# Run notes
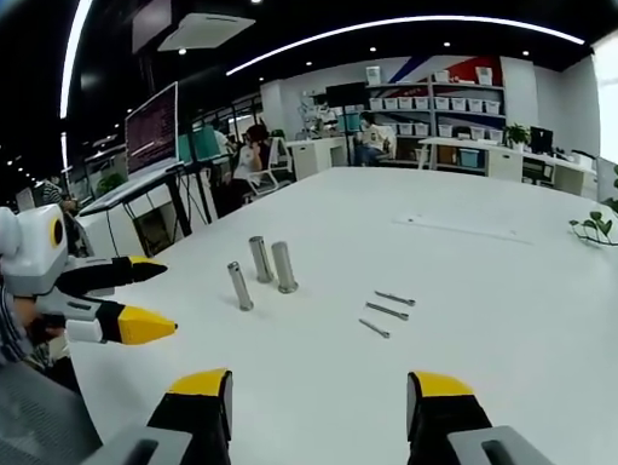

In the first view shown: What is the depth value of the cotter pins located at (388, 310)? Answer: 262 mm, roughly.
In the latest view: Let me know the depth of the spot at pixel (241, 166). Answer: About 2575 mm from the camera.
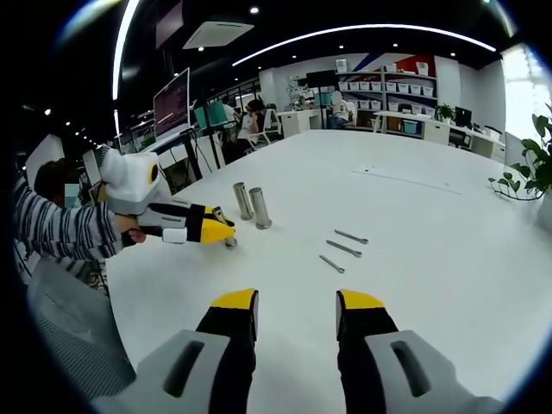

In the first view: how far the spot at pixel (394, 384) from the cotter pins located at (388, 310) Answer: They're about 95 mm apart.
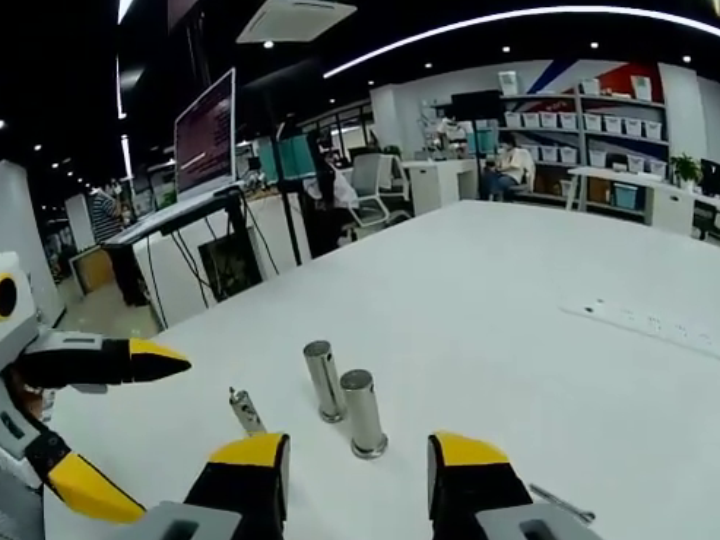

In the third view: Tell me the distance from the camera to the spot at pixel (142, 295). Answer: Somewhere near 2733 mm.
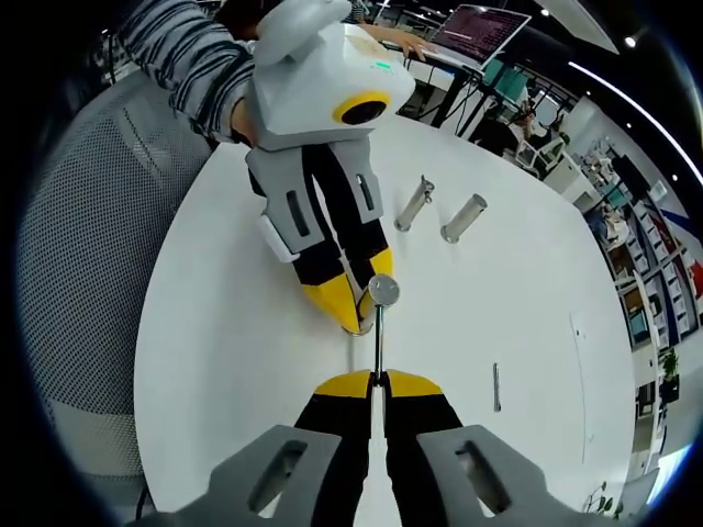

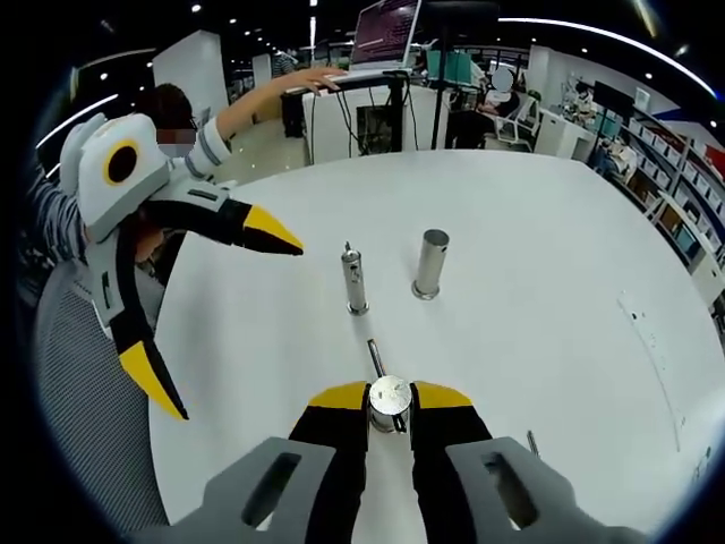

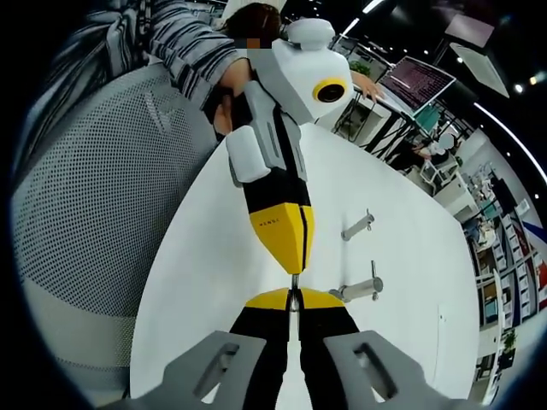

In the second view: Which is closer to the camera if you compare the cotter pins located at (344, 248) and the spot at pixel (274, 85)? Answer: Closer: the cotter pins located at (344, 248)
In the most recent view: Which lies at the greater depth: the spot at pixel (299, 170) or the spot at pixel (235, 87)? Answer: The spot at pixel (299, 170) is farther.
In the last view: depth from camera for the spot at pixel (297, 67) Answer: Approximately 90 mm.
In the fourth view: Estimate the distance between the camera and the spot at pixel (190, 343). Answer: Roughly 134 mm from the viewpoint.
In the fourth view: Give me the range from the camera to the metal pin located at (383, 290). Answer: Depth: 130 mm.
